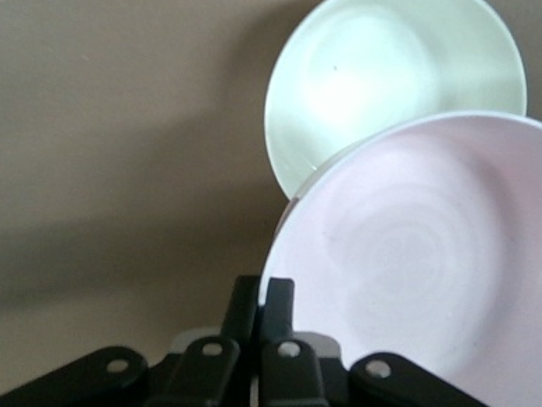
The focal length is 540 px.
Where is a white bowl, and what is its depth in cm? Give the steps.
Position in the image: (384, 72)
Edge pixels: (265, 111), (504, 25)
Size in pixels = √((504 - 265)² + (111 - 25)²) = 254 px
True size ≈ 11.2 cm
Distance = focal length × true size / size in pixels = 540 × 11.2 / 254 = 23.8 cm
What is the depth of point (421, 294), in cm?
19.5
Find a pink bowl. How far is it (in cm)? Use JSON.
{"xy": [468, 267], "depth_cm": 19.2}
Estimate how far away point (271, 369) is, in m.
0.111
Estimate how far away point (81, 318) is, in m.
0.259
